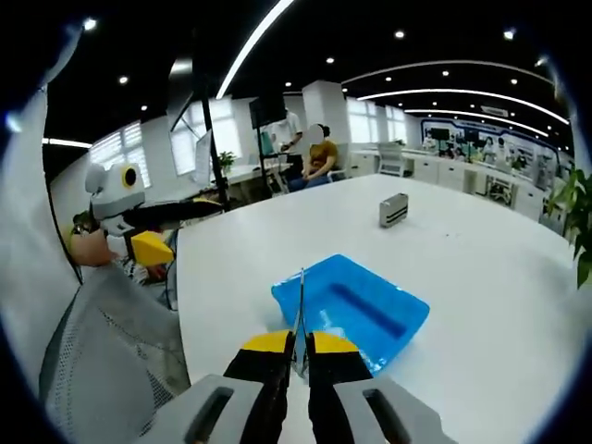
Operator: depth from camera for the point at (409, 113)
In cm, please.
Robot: 507.7 centimetres.
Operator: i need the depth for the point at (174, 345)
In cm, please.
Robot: 22.5 centimetres.
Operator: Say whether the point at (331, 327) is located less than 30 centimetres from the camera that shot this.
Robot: Yes.
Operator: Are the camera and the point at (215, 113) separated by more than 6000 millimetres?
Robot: No.
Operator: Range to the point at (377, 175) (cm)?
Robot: 108.9 centimetres.
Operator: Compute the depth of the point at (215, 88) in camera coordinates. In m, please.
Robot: 2.853 metres.
